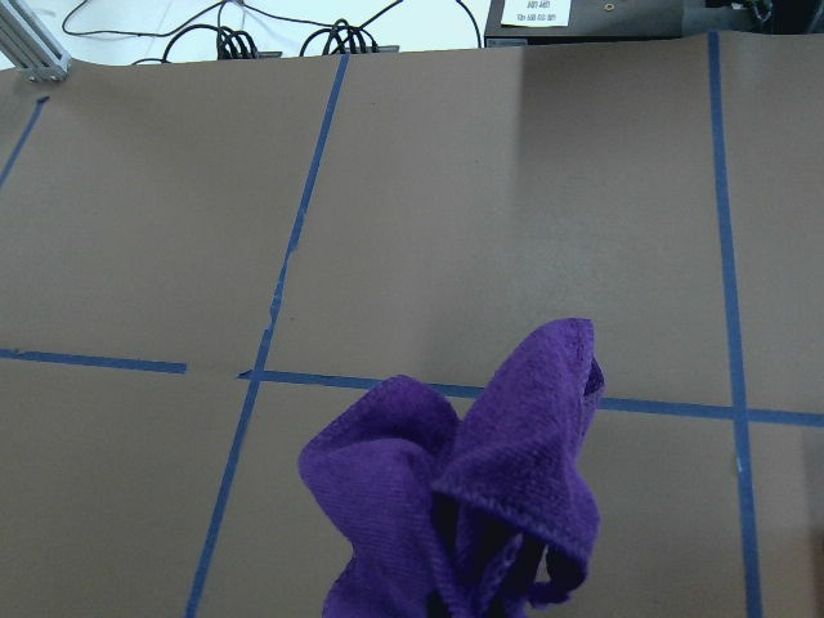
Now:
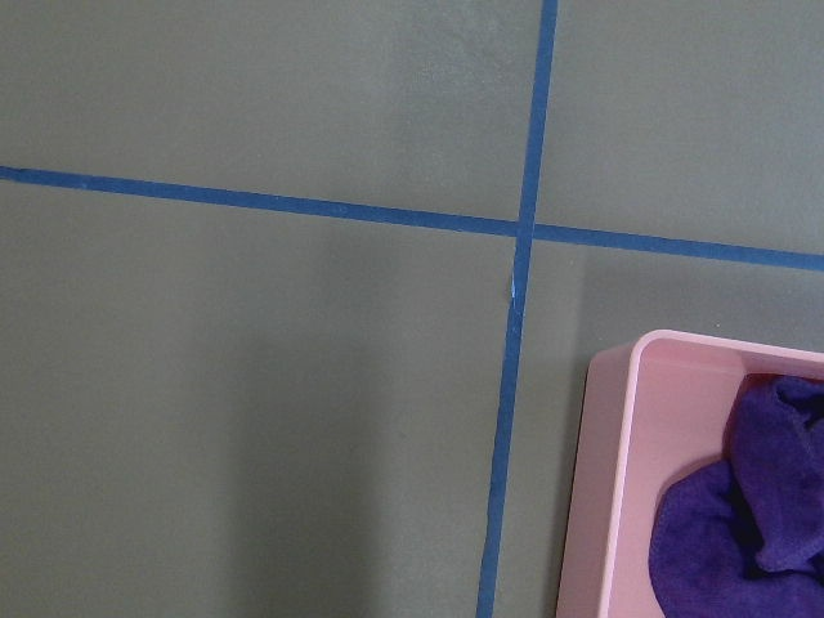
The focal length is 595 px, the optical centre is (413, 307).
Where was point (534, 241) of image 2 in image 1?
[750, 423]
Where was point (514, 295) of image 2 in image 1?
[740, 471]
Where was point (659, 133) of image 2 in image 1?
out of view
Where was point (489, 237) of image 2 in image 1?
[709, 420]
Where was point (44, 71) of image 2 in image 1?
[349, 307]
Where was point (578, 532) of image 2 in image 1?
out of view
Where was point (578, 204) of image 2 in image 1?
[783, 391]
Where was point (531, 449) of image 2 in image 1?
[783, 617]
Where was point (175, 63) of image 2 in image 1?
[443, 298]
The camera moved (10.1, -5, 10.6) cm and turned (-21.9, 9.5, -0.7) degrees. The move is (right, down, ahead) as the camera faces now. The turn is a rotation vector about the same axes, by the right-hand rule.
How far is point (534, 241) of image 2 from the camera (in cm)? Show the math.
In image 1: (750, 423)
Lens distortion: small
With the camera's turn undone = (750, 423) rotated by (21.9, -9.5, 0.7) degrees = (629, 195)
Shift in x = 629 - 534 = 95 px
Pixels from centre = 629 - 413 = 216 px
Depth = (focal length * move right - pixels from centre * move ahead) / shift = (595 * 10.1 - 216 * 10.6) / 95 = (6009.5 - 2289.6) / 95 = 3719.9 / 95 = 39.2 cm
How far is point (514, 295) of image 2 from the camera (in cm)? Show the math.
In image 1: (740, 471)
Lens distortion: small
With the camera's turn undone = (740, 471) rotated by (21.9, -9.5, 0.7) degrees = (613, 239)
Shift in x = 613 - 514 = 99 px
Pixels from centre = 613 - 413 = 200 px
Depth = (focal length * move right - pixels from centre * move ahead) / shift = (595 * 10.1 - 200 * 10.6) / 99 = (6009.5 - 2120) / 99 = 3889.5 / 99 = 39.3 cm
